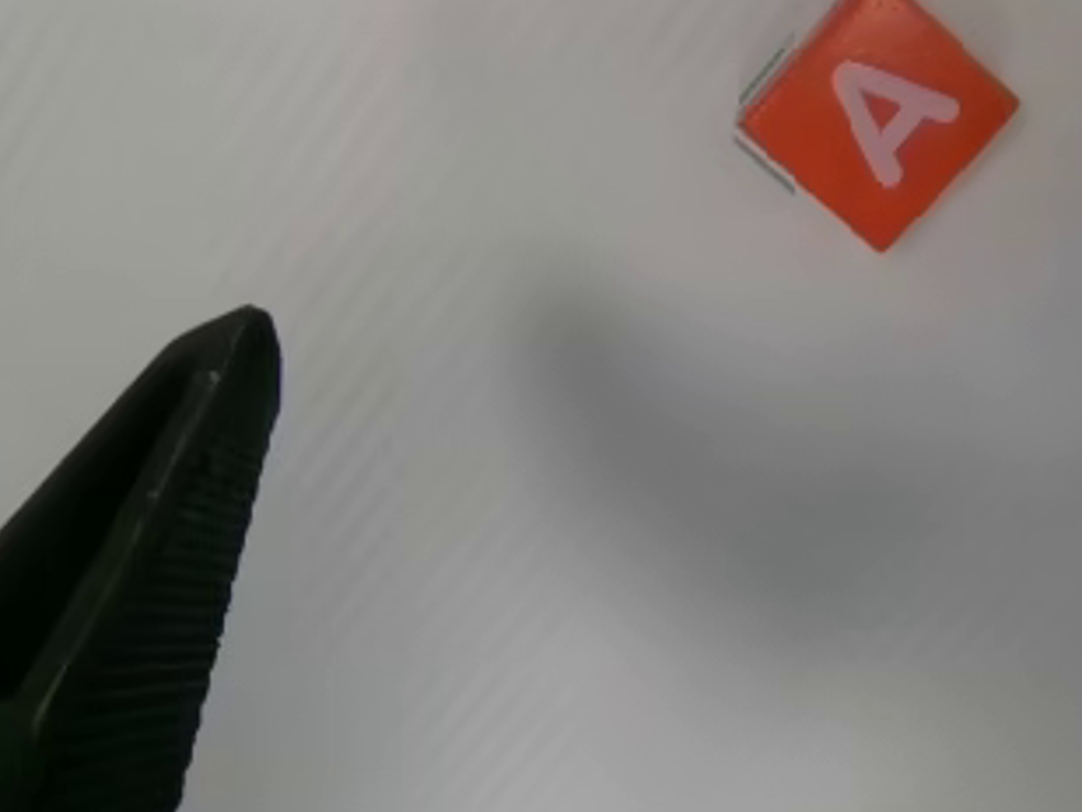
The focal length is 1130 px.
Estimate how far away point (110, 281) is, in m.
0.193
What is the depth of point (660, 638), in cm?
20.7
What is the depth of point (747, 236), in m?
0.185
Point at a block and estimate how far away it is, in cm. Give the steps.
Position in the image: (873, 117)
Endpoints: (803, 186), (946, 32)
Span in pixels = sqrt((946 - 803)^2 + (186 - 32)^2) = 210 px
Real span: about 2.9 cm
Distance = focal length * real span / span in pixels = 1130 * 2.9 / 210 = 15.6 cm
